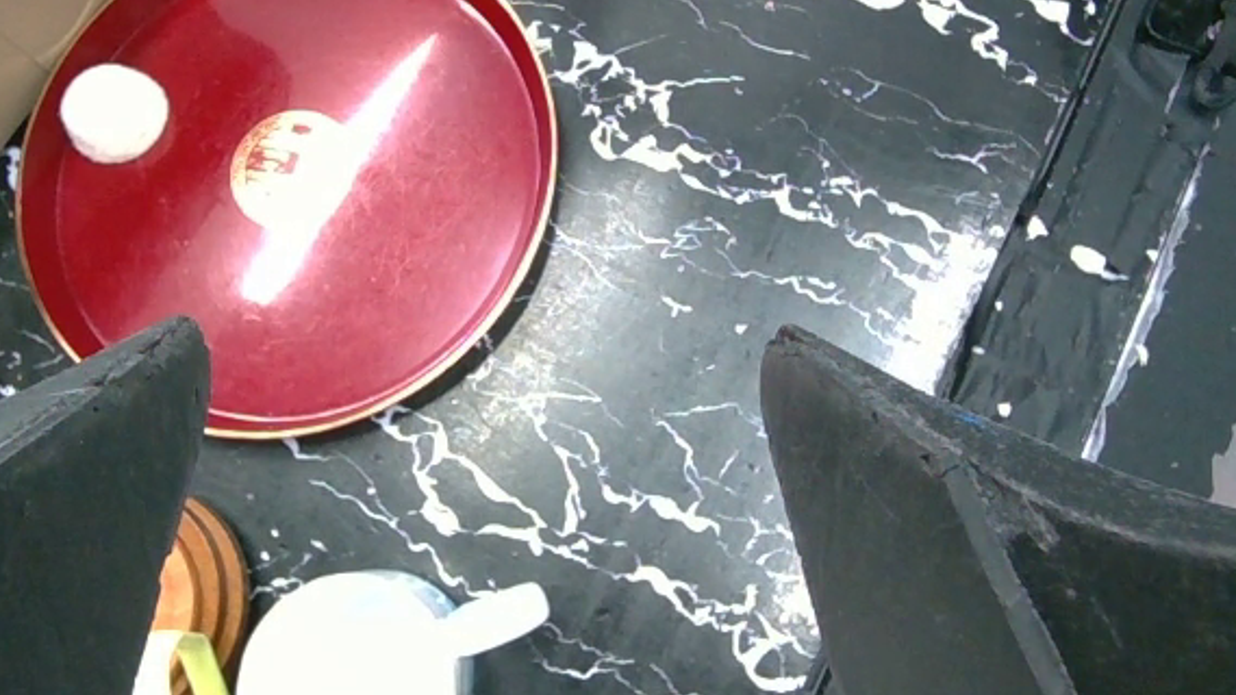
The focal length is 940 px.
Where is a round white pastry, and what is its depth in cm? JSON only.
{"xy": [111, 107], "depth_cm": 52.9}
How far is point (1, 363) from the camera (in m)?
0.518
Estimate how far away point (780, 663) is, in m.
0.433
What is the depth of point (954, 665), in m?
0.087
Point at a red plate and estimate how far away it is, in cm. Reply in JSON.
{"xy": [324, 216], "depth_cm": 52.0}
